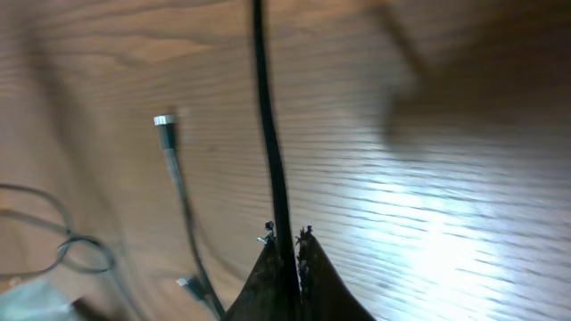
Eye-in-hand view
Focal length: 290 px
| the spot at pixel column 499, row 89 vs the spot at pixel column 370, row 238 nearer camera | spot at pixel column 499, row 89 |
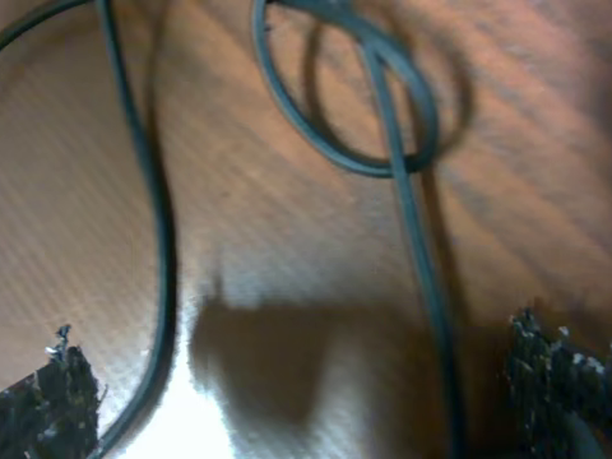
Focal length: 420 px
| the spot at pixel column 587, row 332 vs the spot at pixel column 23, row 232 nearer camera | spot at pixel column 587, row 332 |
